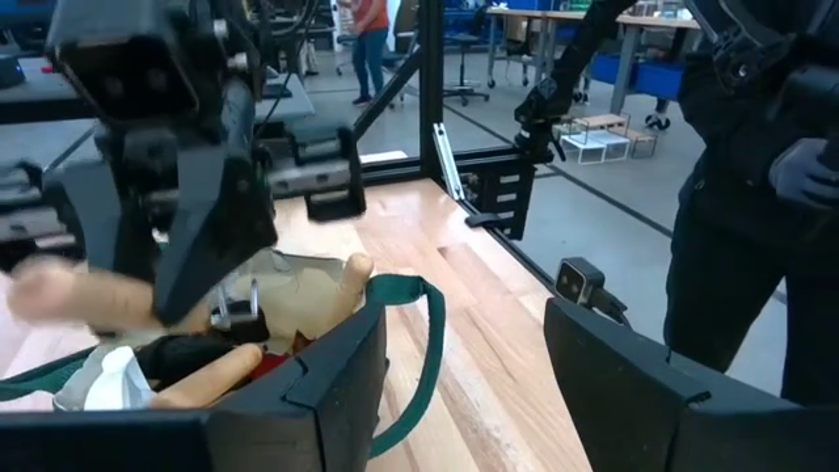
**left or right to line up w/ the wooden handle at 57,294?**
Left, judging by the image.

